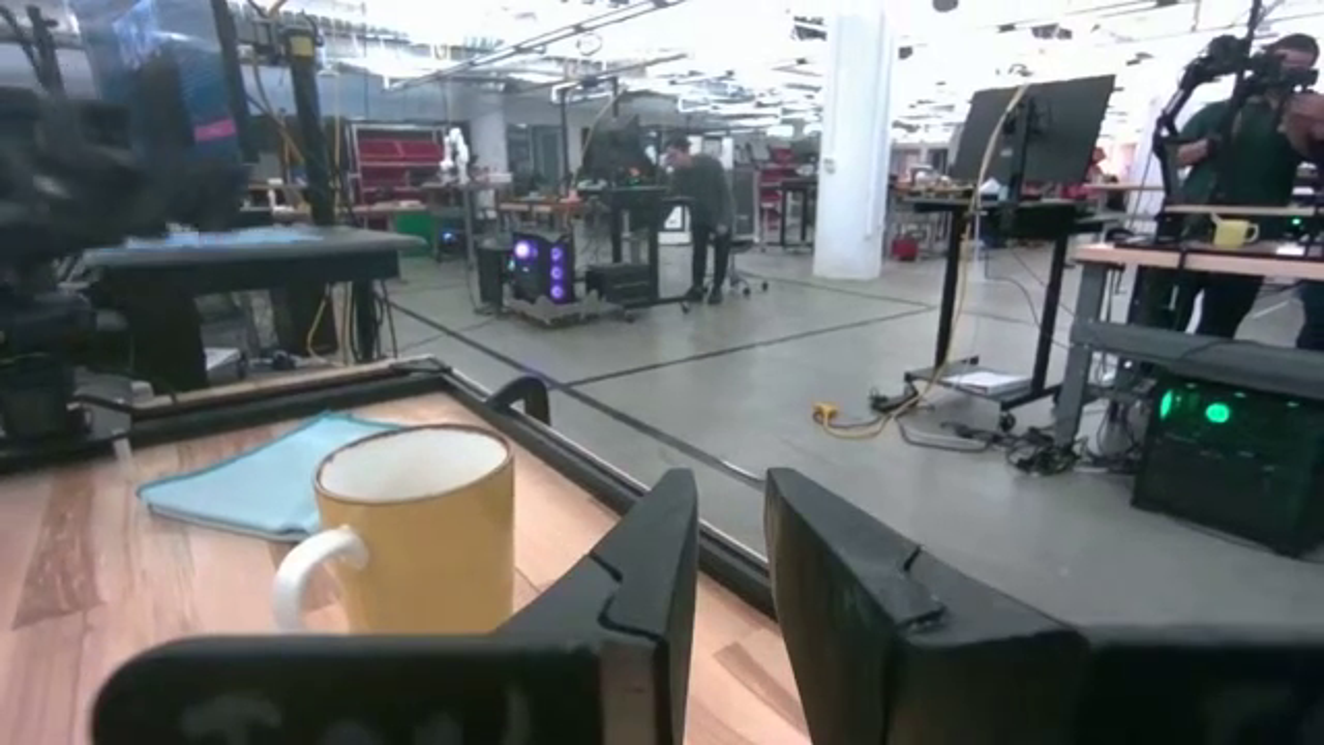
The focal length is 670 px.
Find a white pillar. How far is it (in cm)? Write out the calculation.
Location: (861, 42)
Edges: (821, 137), (889, 141)
Size in the image = √((889 − 821)² + (141 − 137)²) = 68 px
True size ≈ 50.5 cm
Depth = focal length × true size / size in the image = 670 × 50.5 / 68 = 497.6 cm
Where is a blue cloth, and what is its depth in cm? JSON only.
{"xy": [245, 497], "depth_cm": 52.9}
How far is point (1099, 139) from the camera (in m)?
2.72
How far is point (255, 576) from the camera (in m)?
0.44
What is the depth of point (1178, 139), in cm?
258.1
